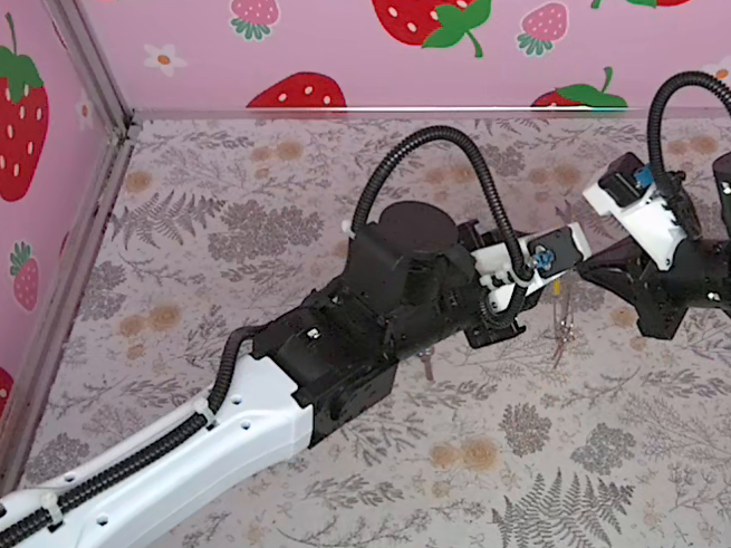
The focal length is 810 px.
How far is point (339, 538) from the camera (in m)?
0.853
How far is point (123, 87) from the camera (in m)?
1.249
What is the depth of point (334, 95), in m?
1.268
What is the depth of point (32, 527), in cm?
42.7
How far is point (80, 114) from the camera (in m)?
1.192
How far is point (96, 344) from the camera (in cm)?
99.8
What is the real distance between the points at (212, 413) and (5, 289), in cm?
64.2
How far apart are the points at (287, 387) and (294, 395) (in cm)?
0.8
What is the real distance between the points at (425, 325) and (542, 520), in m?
0.369
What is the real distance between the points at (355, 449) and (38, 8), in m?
0.705
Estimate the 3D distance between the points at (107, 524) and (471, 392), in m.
0.558
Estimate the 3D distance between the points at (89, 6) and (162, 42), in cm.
10.7
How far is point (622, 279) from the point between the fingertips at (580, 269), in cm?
4.0
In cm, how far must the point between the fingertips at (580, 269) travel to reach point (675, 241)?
11.0
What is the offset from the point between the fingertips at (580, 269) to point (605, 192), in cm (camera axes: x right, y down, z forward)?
0.6, -7.1, -9.6
